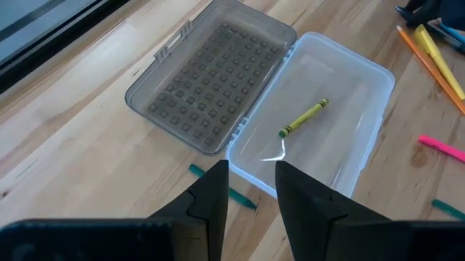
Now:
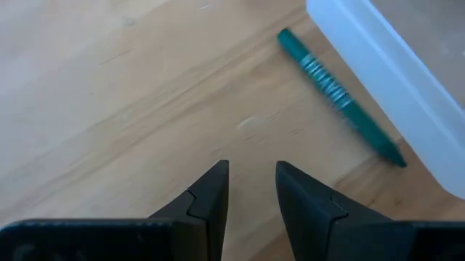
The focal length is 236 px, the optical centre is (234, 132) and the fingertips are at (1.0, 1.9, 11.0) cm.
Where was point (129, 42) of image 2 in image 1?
[139, 157]
